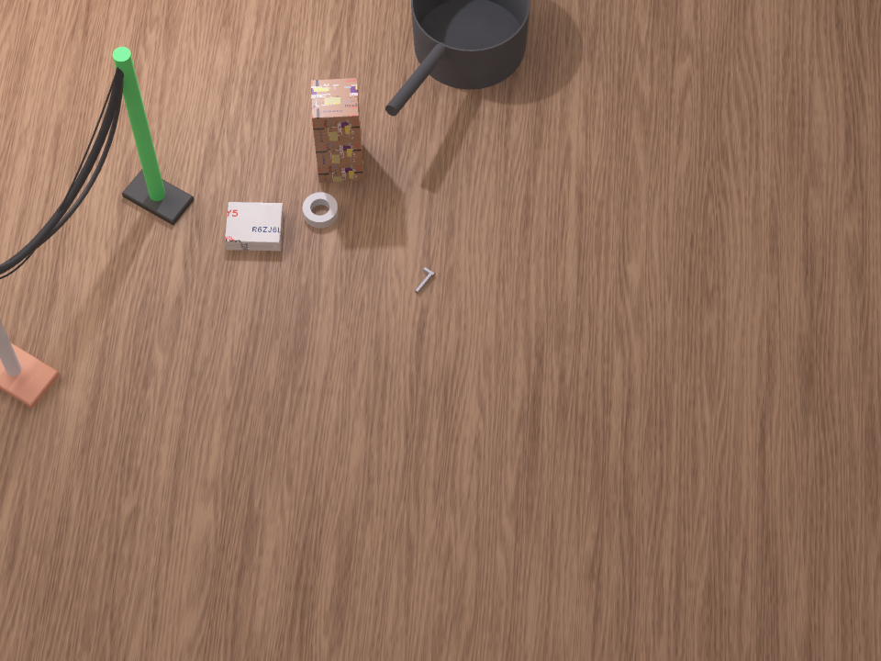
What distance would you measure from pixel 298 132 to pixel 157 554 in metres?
0.779

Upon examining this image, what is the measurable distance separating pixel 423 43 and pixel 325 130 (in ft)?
0.924

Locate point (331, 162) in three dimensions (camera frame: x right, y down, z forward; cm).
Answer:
(-17.8, -27.5, 316.7)

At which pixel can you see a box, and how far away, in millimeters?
(337, 129), 3085 millimeters

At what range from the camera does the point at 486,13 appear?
337.6cm

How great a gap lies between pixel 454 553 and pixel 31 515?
2.122ft

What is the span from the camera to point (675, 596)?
9.463 ft

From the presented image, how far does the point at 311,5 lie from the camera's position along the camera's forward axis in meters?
3.390

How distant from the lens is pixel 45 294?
10.258 feet

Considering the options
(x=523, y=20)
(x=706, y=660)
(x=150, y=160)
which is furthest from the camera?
(x=523, y=20)

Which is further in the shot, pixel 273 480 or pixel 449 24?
pixel 449 24

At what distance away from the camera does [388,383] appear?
3.050 metres

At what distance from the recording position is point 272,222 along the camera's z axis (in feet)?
10.345

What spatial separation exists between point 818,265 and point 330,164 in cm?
81.1

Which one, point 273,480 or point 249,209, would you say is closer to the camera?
point 273,480

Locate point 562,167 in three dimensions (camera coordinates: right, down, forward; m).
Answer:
(0.203, -0.272, 3.234)

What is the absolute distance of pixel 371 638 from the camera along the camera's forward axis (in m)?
2.856

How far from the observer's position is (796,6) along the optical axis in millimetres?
3385
